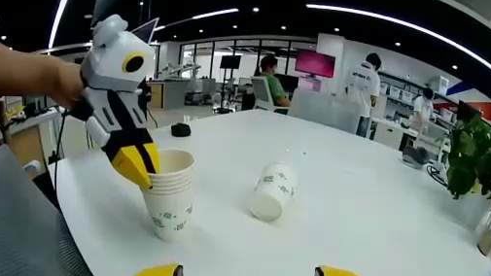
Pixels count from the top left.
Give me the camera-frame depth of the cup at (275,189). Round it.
About 31 centimeters
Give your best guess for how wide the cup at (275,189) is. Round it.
About 5 centimeters
